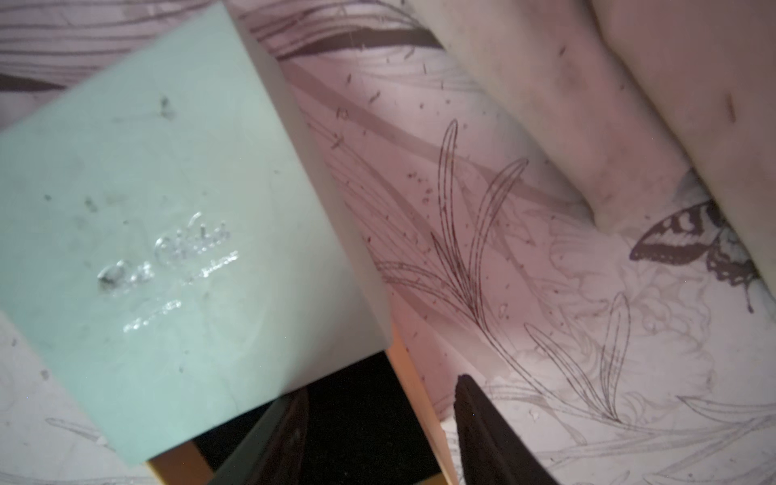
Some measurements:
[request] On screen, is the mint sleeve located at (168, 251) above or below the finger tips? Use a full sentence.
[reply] The mint sleeve located at (168, 251) appears above the finger tips in the picture.
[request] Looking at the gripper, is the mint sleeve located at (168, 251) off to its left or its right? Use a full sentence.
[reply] Relative to the end effector, the mint sleeve located at (168, 251) falls on the left.
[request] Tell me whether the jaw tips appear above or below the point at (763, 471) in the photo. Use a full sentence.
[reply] In the photo, the jaw tips are above the point at (763, 471).
